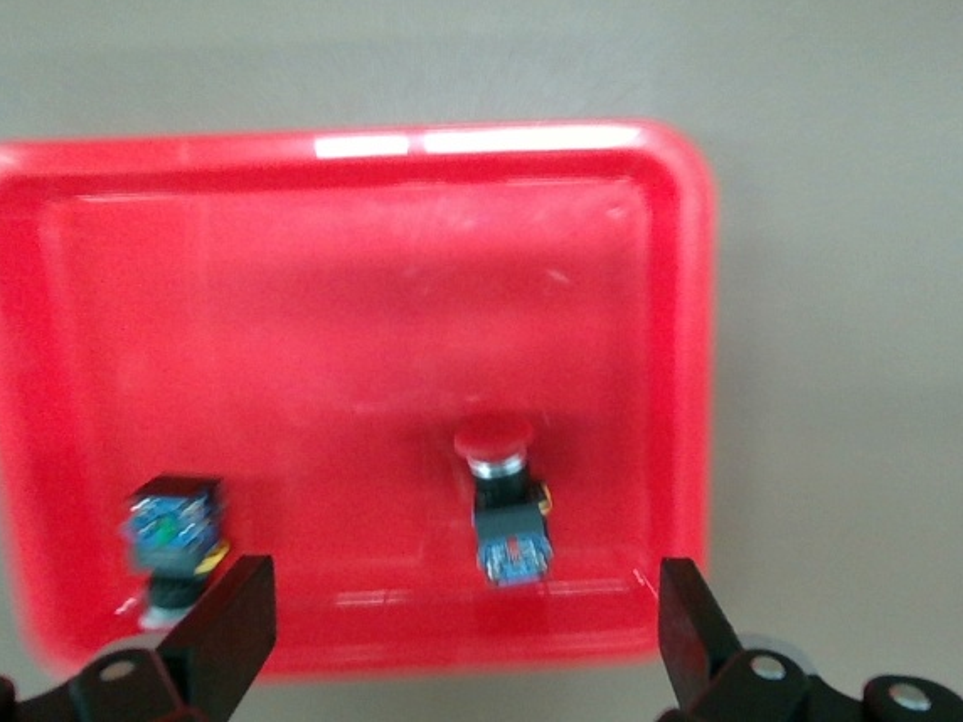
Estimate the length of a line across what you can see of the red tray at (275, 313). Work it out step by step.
Physical size ≈ 25.4 cm
Opposite edges: (335, 133), (355, 671)
Size in pixels = √((355 − 335)² + (671 − 133)²) = 538 px
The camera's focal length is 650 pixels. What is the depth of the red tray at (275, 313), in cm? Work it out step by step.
Distance from the camera = focal length × physical size ÷ size in pixels = 650 × 25.4 ÷ 538 = 30.7 cm
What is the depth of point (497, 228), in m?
0.308
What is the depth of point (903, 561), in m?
0.350
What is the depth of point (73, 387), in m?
0.315
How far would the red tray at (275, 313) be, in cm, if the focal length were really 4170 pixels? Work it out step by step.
Distance from the camera = focal length × physical size ÷ size in pixels = 4170 × 25.4 ÷ 538 = 196.9 cm
